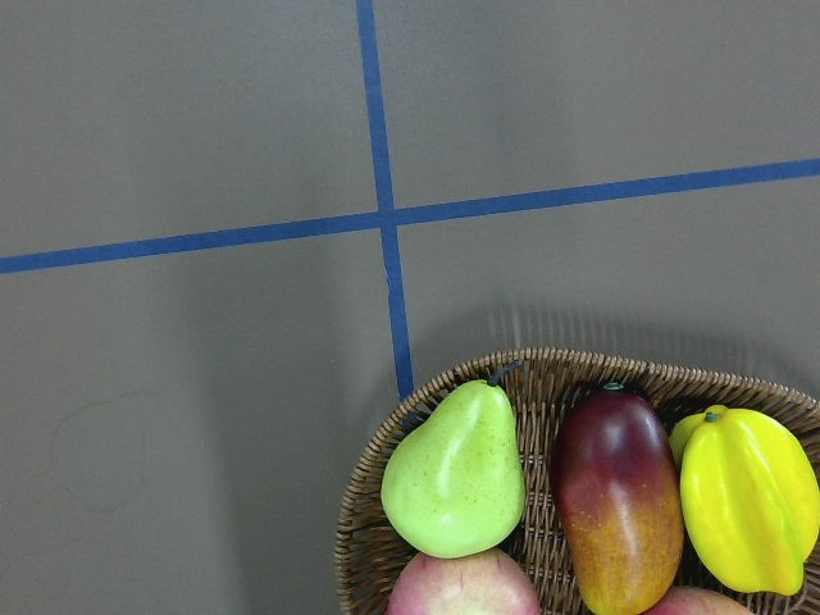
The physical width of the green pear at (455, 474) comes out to 6.8 cm.
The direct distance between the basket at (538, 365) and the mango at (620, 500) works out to 7.9 cm.
